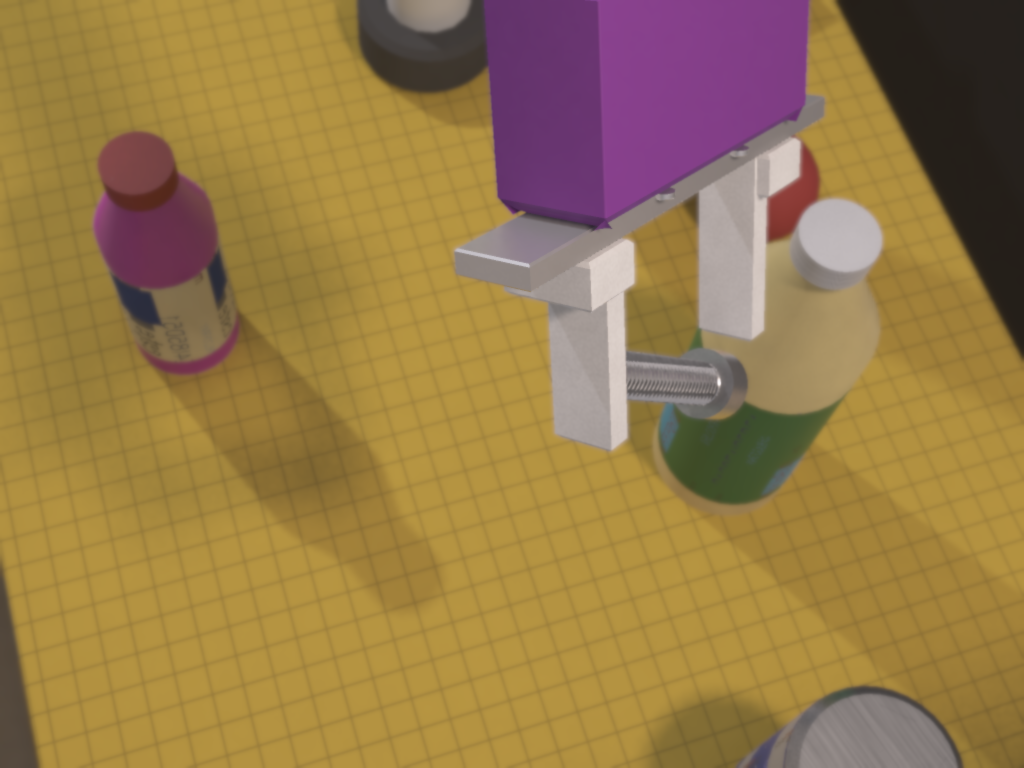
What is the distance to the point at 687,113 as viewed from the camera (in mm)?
296

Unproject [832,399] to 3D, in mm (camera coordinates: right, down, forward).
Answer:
(127, 6, 546)

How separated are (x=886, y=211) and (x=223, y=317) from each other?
353 millimetres

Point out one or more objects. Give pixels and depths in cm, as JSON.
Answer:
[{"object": "bottle", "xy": [782, 366], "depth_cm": 52.5}]

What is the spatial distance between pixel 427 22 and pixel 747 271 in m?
0.408

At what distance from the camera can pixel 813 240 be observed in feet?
1.601

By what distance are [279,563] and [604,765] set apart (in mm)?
172

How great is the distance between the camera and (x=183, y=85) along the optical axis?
74.0cm

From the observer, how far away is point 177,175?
558mm

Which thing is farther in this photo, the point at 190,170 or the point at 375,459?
the point at 190,170

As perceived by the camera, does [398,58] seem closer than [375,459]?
No

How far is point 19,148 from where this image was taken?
2.349 ft

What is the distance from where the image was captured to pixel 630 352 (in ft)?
1.070

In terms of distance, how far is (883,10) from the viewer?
143.4 centimetres

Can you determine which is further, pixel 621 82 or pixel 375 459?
pixel 375 459

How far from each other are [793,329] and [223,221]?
0.323 metres

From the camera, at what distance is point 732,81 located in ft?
1.016

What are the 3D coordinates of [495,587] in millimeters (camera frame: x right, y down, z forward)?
(-8, 94, 636)
